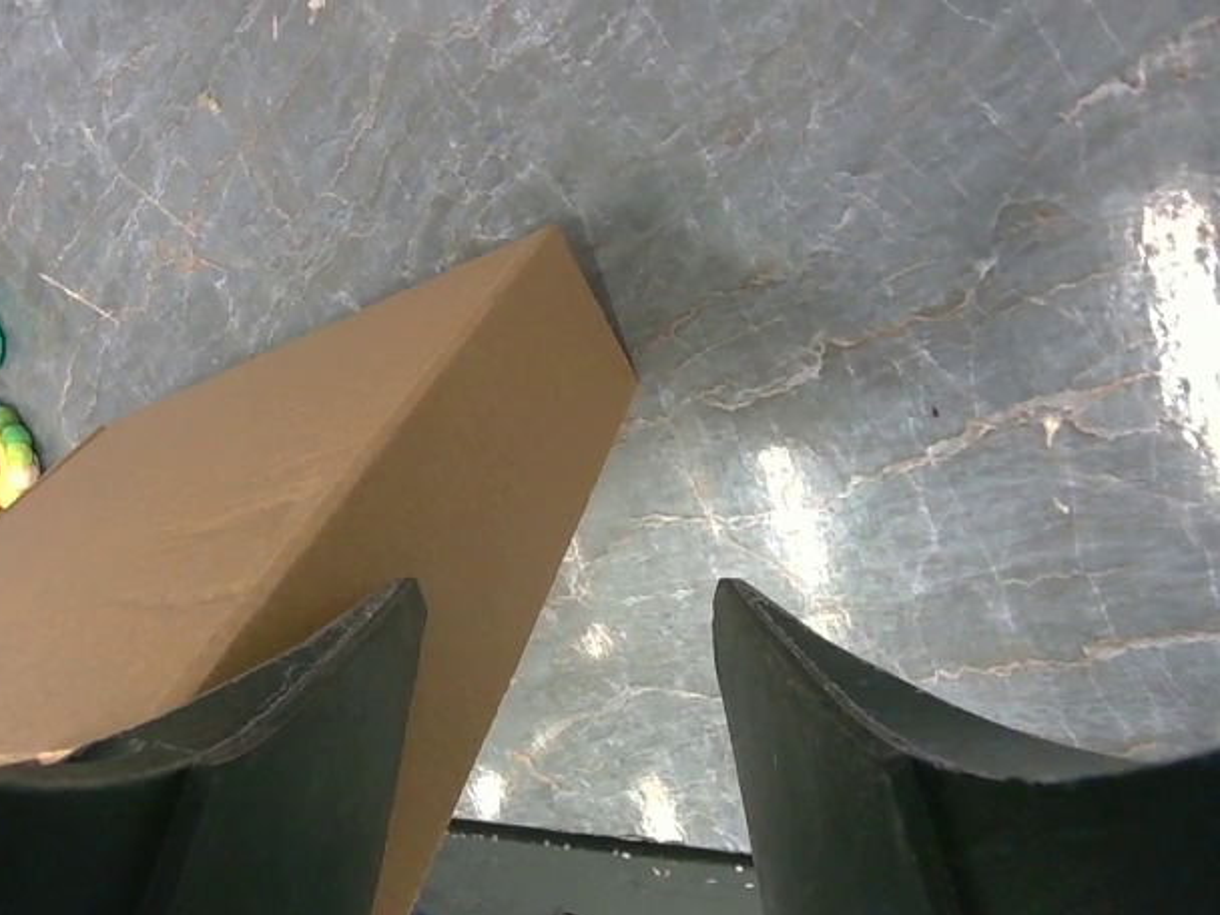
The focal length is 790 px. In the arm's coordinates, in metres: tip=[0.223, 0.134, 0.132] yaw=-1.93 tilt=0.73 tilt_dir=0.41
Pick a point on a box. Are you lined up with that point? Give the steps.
Box: at (428, 436)
Going straight down, the gripper lands at: (770, 430)
Error right in the image ≈ -0.044 m
Error up in the image ≈ 0.020 m
Image right, in the arm's axes = (cos(yaw), sin(yaw)) = (cos(-1.93), sin(-1.93)) = (-0.352, -0.936)
Image up, in the arm's axes = (-sin(yaw), cos(yaw)) = (0.936, -0.352)
Move = error right × image right + error up × image up = -0.044 × (-0.352, -0.936) + 0.020 × (0.936, -0.352) = (0.034, 0.034) m
Goal = tip + move = (0.223, 0.134) + (0.034, 0.034) = (0.257, 0.168) m
Distance to move = √(0.034² + 0.034²) = 0.048 m
Lined up (within 0.02 m)? 0.048 ≥ 0.02, so no
